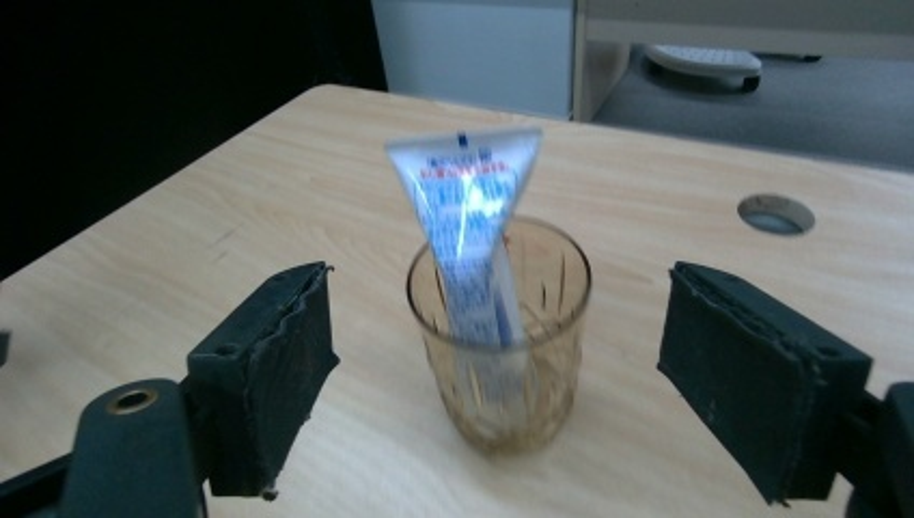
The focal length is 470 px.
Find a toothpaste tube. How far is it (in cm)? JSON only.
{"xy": [464, 169], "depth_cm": 19.6}
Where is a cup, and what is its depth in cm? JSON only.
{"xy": [505, 383], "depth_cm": 19.9}
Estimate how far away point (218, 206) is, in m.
0.45
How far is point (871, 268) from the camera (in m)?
0.30
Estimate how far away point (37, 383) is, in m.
0.32
